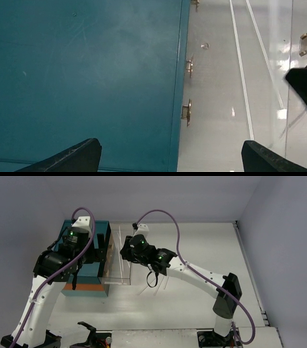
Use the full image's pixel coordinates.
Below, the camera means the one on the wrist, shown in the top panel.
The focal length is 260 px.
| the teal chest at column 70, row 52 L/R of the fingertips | left |
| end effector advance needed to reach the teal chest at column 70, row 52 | 0.13 metres |
